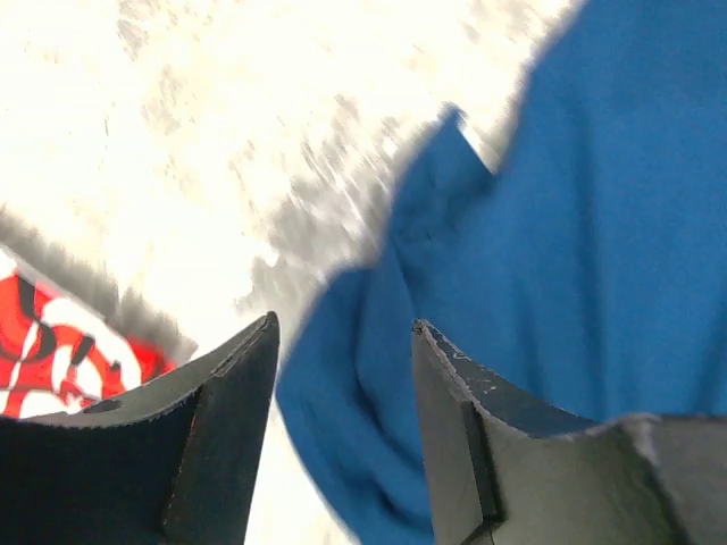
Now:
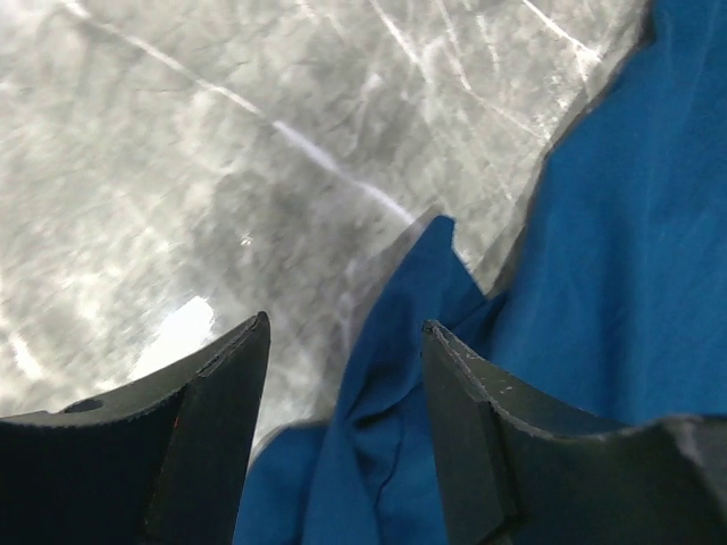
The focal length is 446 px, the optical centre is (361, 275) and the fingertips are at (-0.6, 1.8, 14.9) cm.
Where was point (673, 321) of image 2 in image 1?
[631, 211]
